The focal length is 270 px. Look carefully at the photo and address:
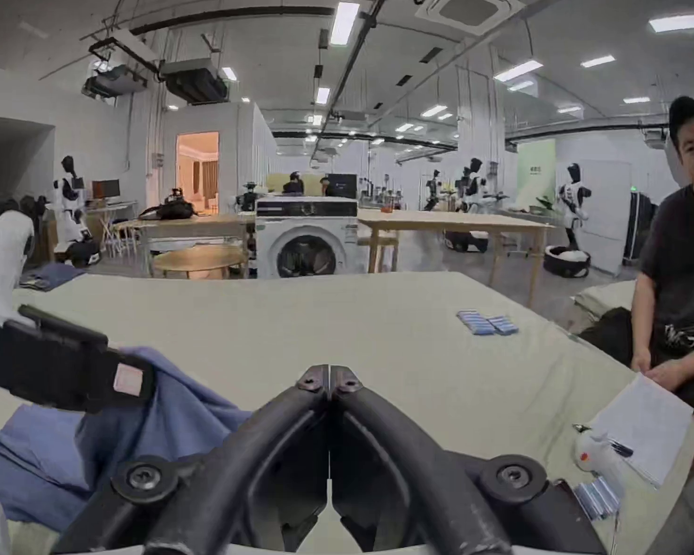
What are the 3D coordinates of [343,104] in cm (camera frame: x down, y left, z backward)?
(-576.5, 5.5, -769.4)

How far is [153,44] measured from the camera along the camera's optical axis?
3123 millimetres

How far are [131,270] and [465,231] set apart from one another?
142.77 inches

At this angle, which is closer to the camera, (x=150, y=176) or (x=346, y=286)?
(x=346, y=286)

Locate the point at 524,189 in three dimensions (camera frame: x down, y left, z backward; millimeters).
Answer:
(-1605, -3462, -4268)

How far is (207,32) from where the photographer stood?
4018 millimetres

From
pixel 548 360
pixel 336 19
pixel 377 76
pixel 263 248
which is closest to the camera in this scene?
pixel 548 360

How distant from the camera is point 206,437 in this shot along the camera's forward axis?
0.297 m

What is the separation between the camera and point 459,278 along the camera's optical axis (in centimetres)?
105.8

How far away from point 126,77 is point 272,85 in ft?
16.452

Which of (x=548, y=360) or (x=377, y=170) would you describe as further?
(x=377, y=170)

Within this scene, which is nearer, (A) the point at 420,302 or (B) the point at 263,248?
(A) the point at 420,302

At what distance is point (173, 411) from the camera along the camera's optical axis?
0.317 meters

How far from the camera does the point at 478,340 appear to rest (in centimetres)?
59.7

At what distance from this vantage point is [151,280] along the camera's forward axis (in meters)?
0.872

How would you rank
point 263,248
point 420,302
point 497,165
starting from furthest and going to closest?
1. point 497,165
2. point 263,248
3. point 420,302

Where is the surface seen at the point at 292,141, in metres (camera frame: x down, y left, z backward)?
(-4.209, 1.653, -7.425)

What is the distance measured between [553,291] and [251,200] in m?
3.572

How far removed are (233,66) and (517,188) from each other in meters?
8.439

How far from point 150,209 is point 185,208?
1.226 ft

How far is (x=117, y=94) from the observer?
11.191 ft

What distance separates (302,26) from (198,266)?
6.715 meters

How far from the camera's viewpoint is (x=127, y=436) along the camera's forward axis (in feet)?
0.804
